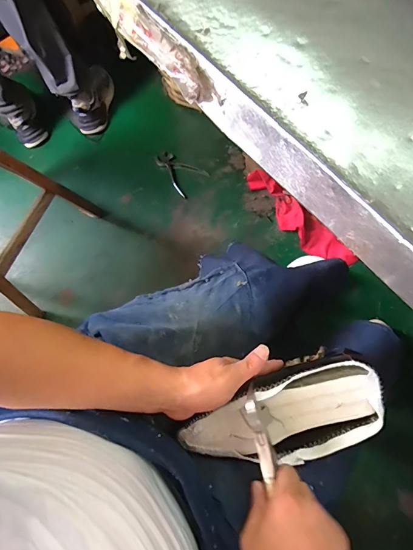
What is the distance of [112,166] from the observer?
4.011 feet

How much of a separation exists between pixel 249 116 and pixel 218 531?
0.443 m

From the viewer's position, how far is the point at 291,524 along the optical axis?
30.0 centimetres

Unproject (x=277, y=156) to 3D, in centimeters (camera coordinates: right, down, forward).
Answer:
(7.7, -13.0, 38.3)

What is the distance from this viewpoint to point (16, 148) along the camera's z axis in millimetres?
1181

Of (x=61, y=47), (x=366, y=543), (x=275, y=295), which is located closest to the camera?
(x=275, y=295)

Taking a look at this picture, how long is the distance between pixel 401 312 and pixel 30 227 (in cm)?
97.2

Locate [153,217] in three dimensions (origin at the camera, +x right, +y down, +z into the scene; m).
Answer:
(-0.168, -0.182, 1.110)

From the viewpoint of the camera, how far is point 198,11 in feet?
1.441

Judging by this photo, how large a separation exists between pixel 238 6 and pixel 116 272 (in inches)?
32.48

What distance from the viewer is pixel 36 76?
1150mm

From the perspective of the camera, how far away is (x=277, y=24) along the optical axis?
0.411 m

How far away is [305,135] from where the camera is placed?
36.6 centimetres

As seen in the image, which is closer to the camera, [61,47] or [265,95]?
[265,95]

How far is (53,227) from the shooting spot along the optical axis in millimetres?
1073

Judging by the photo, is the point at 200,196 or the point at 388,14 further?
the point at 200,196

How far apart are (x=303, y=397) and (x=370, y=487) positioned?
2.059ft

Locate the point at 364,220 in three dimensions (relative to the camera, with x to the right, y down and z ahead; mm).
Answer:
(152, -52, 337)

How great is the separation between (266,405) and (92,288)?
0.829 m

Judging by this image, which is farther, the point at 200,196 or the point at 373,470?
the point at 200,196

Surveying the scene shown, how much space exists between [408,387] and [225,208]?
68.3 cm

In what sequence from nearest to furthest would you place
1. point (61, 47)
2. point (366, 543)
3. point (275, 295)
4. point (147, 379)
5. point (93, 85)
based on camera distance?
point (147, 379) → point (275, 295) → point (366, 543) → point (61, 47) → point (93, 85)

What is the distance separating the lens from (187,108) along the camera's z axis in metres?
1.192
